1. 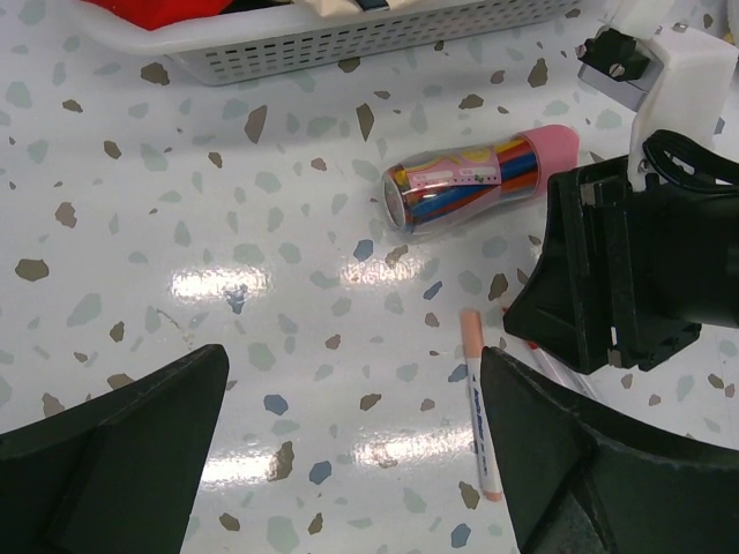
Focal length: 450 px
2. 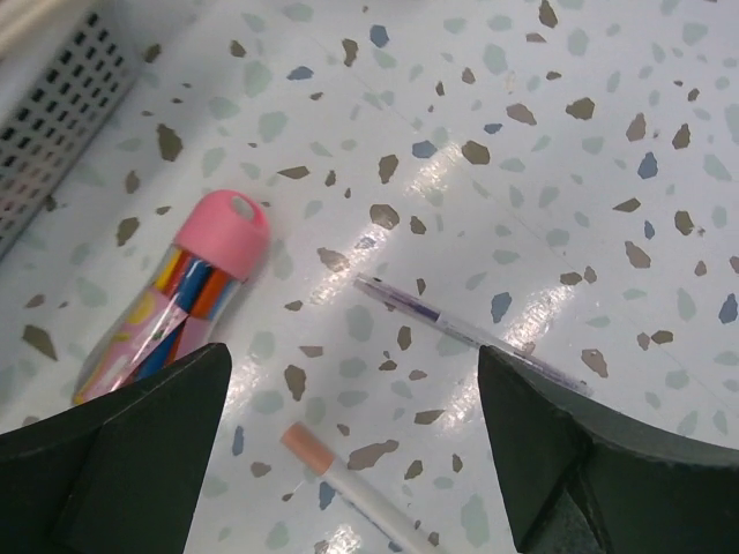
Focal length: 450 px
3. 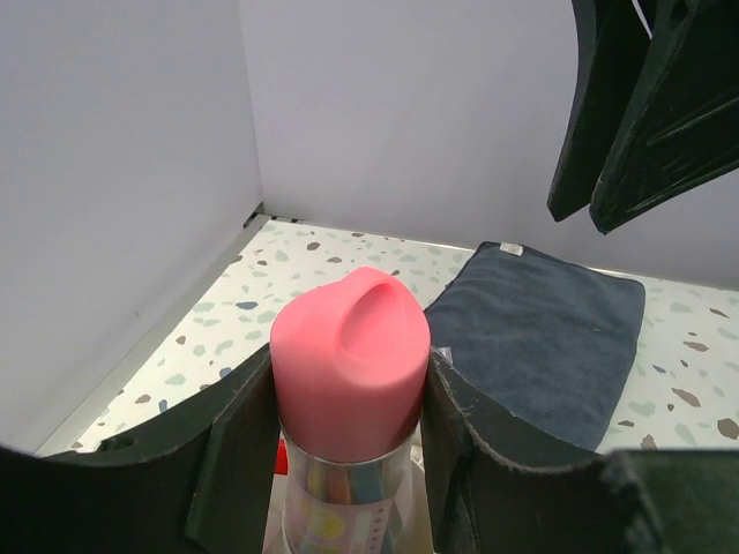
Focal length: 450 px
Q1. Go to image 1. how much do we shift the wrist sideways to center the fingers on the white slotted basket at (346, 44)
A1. Close to 9 mm to the left.

